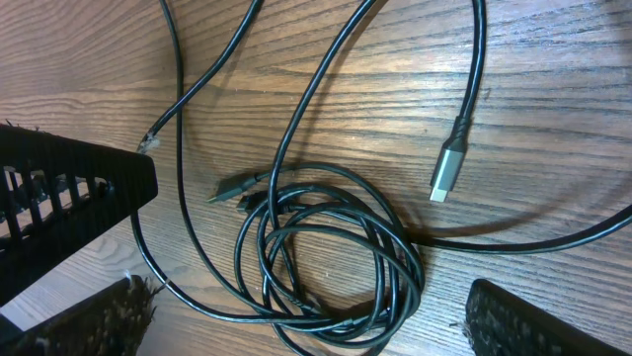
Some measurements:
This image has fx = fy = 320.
Tell me the distance between the camera and the spot at pixel <479, 150>. A rough figure will do.
151 mm, roughly.
Distance of the coil @ <405, 282> from camera < 130 mm?
No.
Say whether the silver plug @ <446, 171> sits closer to the lens than the spot at pixel <350, 130> does.
Yes.
Measured from the camera, is the spot at pixel <330, 295> farther than the spot at pixel <430, 127>?
Yes.
For this image, determine the depth of the spot at pixel <138, 32>. A rough figure will do.
Depth: 258 mm.
